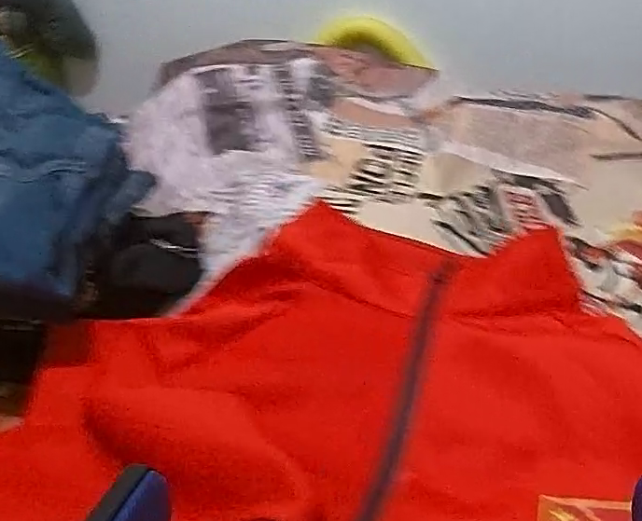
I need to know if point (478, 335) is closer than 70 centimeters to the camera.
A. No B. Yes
B. Yes
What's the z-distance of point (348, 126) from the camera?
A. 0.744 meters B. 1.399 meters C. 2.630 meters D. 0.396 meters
A. 0.744 meters
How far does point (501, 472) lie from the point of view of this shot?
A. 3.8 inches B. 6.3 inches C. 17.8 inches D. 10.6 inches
D. 10.6 inches
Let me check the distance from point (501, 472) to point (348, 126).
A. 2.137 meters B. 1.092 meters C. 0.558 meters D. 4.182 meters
C. 0.558 meters
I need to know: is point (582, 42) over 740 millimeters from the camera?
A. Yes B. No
A. Yes
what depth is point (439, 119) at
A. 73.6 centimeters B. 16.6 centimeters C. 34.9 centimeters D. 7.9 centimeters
A. 73.6 centimeters
